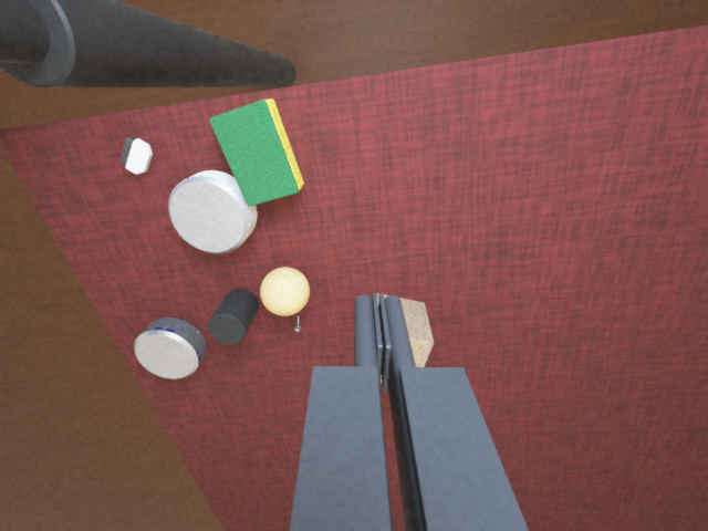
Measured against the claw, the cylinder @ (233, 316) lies left.
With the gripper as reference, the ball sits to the left.
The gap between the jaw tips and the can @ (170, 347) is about 401 mm.
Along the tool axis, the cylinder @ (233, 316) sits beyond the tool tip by 204 mm.
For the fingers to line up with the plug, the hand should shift 232 mm to the left.
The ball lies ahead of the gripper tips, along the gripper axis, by 204 mm.
